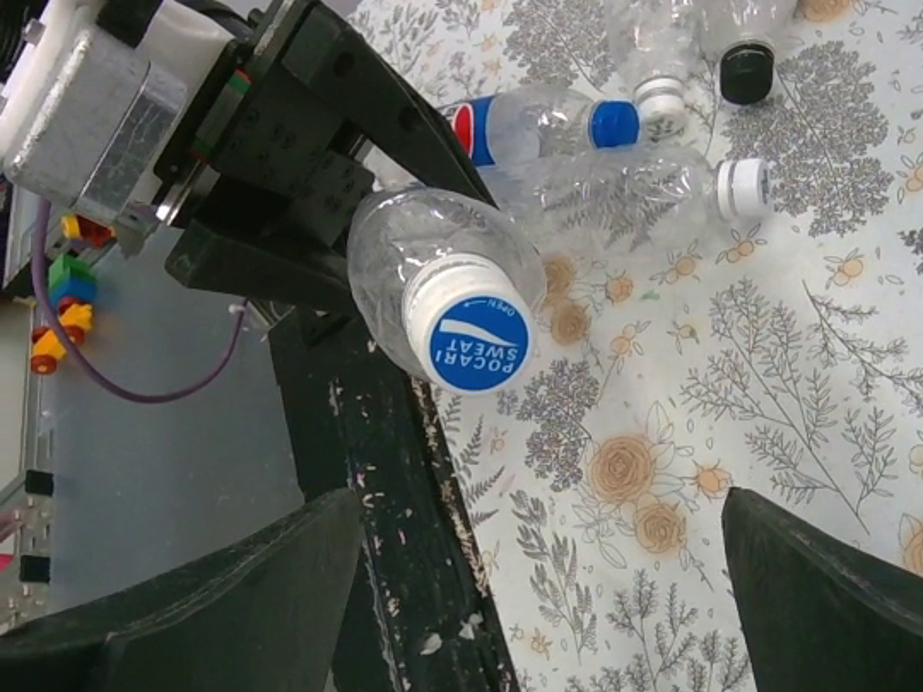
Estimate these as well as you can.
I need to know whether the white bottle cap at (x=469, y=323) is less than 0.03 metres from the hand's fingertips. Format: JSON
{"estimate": false}
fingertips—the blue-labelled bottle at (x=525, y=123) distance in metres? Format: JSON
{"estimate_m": 0.357}
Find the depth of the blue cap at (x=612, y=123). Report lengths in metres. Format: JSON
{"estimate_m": 0.410}
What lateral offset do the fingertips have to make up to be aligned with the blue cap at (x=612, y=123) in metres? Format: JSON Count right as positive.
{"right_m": 0.040}
